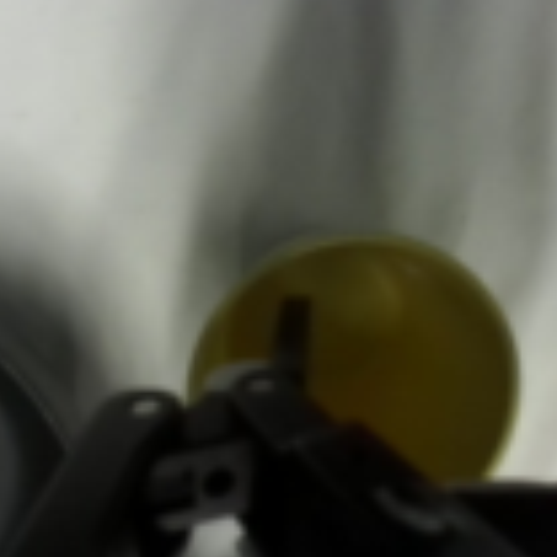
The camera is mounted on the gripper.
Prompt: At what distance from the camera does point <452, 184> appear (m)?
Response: Looking through the camera, point <452, 184> is about 0.223m away.

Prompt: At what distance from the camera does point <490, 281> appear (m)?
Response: Looking through the camera, point <490, 281> is about 0.230m away.

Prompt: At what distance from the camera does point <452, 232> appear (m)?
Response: Looking through the camera, point <452, 232> is about 0.226m away.

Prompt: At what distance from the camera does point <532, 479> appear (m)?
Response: Looking through the camera, point <532, 479> is about 0.245m away.

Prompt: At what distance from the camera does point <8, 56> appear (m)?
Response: Looking through the camera, point <8, 56> is about 0.212m away.

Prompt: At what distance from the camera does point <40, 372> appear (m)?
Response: Looking through the camera, point <40, 372> is about 0.189m away.

